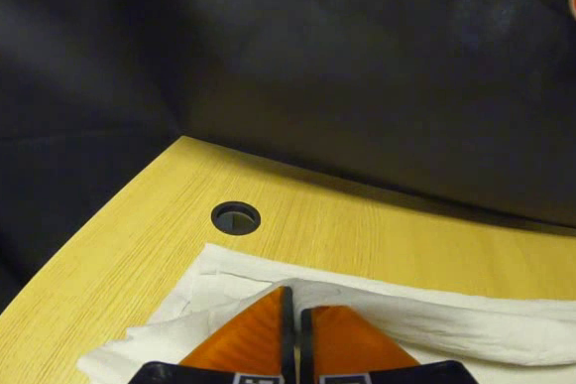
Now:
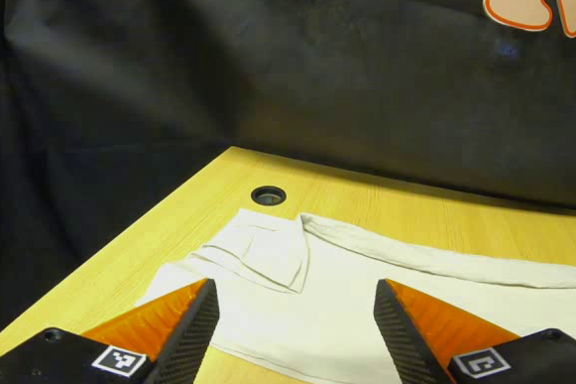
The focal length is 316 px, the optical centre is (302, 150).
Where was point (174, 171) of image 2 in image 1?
[109, 170]
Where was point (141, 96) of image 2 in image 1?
[65, 70]
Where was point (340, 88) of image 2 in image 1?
[354, 75]
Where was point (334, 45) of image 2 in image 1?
[358, 11]
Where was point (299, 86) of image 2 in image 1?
[293, 66]
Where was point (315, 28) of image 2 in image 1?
out of view
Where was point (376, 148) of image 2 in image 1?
[384, 156]
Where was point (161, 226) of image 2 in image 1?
[92, 271]
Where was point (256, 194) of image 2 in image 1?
[218, 214]
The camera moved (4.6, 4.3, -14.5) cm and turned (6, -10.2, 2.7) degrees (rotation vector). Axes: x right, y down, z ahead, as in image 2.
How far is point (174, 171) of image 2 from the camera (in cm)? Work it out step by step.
In image 1: (109, 170)
Lens distortion: too large to triangulate
Depth ≈ 58.2 cm
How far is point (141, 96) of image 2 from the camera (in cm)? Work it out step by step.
In image 1: (65, 70)
Lens distortion: too large to triangulate
Depth ≈ 50.1 cm
